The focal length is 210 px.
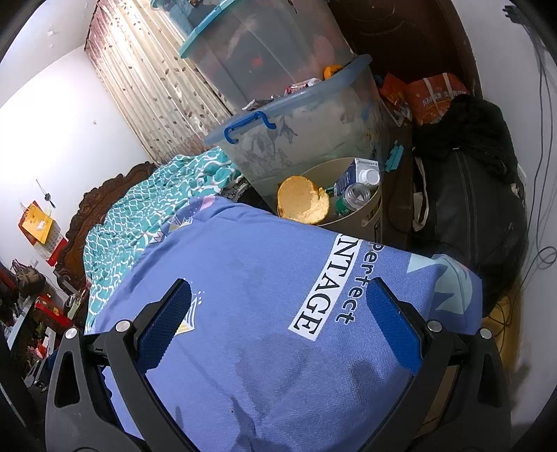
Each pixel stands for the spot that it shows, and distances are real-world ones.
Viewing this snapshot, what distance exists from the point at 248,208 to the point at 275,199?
24.6 cm

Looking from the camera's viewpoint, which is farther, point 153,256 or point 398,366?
point 153,256

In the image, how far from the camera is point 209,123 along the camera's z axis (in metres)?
1.44

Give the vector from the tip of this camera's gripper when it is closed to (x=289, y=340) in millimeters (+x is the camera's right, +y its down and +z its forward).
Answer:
(11, 84, 69)

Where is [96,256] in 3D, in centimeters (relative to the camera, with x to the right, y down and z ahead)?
(-163.2, 29.2, 141.4)

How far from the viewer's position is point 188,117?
57.47 inches

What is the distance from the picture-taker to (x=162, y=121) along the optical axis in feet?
5.29

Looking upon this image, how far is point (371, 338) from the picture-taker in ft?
0.52

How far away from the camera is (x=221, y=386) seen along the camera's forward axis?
7.23 inches

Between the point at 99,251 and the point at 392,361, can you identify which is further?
the point at 99,251

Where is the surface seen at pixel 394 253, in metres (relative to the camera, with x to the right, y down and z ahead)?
(0.126, 0.033, 0.207)

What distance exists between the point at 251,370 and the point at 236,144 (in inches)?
21.29

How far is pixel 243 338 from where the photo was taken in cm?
22.7

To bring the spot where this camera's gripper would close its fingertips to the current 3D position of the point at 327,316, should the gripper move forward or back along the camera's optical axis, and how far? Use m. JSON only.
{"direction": "forward", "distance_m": 0.069}

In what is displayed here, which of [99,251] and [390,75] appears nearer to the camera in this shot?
[390,75]

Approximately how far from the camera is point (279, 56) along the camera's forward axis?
0.38 meters

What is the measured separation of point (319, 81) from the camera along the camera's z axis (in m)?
0.39

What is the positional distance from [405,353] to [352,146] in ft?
1.48

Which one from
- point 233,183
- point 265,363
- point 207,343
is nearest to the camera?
point 265,363

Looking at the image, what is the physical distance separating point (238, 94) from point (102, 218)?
215.4cm

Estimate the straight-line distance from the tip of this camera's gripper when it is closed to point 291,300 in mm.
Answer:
121

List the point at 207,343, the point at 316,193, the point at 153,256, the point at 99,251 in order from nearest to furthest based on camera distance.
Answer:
the point at 207,343 → the point at 316,193 → the point at 153,256 → the point at 99,251

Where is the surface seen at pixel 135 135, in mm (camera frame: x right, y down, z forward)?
(-1698, -1053, 2007)

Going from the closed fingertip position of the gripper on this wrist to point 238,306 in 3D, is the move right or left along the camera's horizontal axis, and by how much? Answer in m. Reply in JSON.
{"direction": "left", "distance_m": 0.053}

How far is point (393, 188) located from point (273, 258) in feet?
1.63

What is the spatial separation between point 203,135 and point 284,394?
1.79 m

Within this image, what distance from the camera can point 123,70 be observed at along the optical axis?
127.3 centimetres
